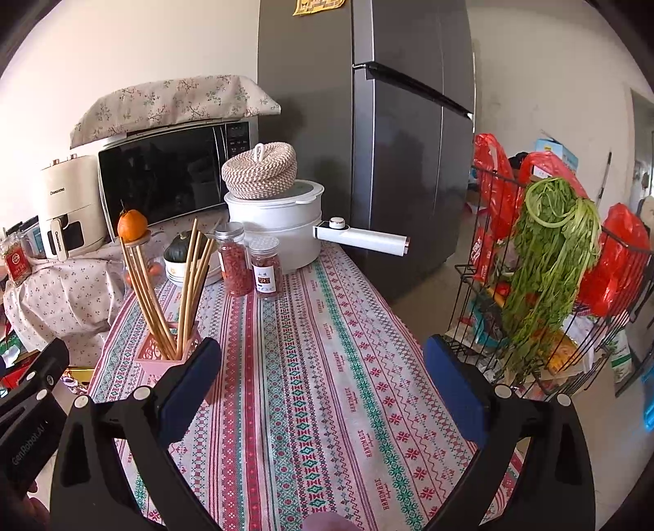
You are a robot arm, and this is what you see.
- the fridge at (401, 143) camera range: 24.4 inches.
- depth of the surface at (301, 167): 31.3 inches.
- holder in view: Y.
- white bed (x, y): Not visible.
